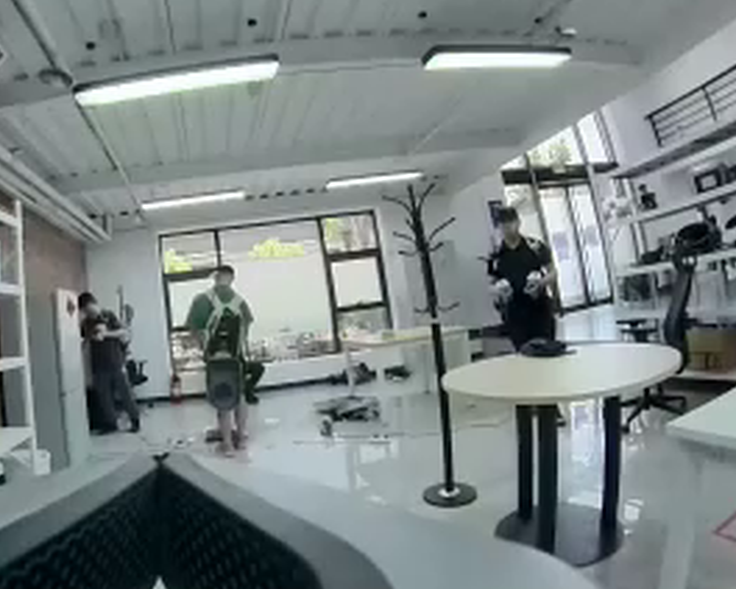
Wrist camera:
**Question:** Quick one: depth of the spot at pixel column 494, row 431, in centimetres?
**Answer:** 345

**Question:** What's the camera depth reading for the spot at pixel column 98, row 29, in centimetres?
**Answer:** 175

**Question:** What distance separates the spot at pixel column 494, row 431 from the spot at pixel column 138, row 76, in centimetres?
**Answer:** 348

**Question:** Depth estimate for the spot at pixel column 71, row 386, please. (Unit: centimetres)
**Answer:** 262

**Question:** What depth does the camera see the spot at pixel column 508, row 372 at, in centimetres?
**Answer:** 191

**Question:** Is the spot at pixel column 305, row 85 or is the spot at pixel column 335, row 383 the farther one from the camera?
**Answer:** spot at pixel column 335, row 383

